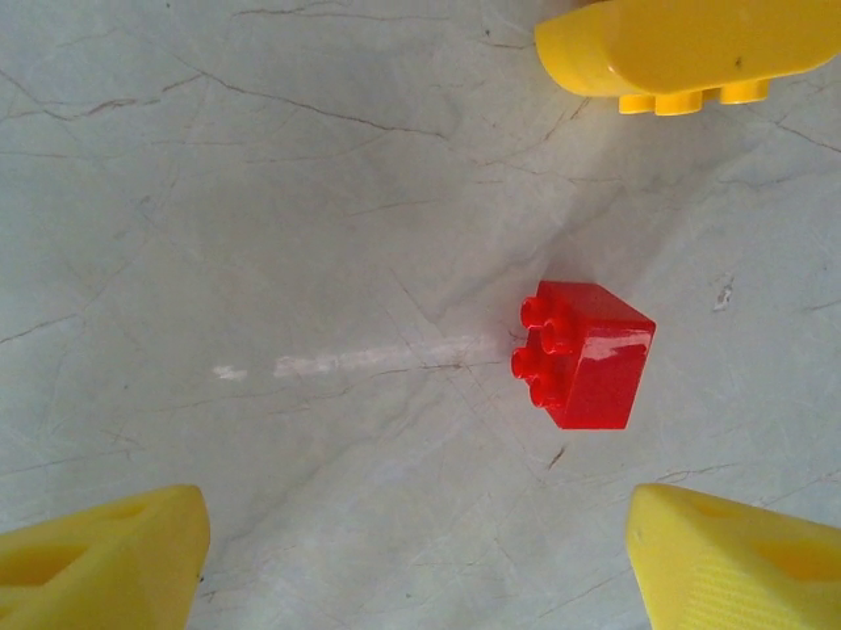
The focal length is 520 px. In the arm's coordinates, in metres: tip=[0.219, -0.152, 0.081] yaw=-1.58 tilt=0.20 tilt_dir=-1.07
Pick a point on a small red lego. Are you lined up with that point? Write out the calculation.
Small red lego: pixel (580, 361)
Spot straight below the gripper: (375, 359)
Error right in the image ≈ 0.048 m
Error up in the image ≈ 0.009 m
Image right, in the arm's axes = (cos(yaw), sin(yaw)) = (cos(-1.58), sin(-1.58)) = (-0.009, -1.000)
Image up, in the arm's axes = (-sin(yaw), cos(yaw)) = (1.000, -0.009)
Move = error right × image right + error up × image up = 0.048 × (-0.009, -1.000) + 0.009 × (1.000, -0.009) = (0.009, -0.048) m
New position = tip + move = (0.219, -0.152) + (0.009, -0.048) = (0.228, -0.200) m
Distance to move = √(0.009² + (-0.048)²) = 0.049 m
Lined up (within 0.02 m)? 0.049 ≥ 0.02, so no
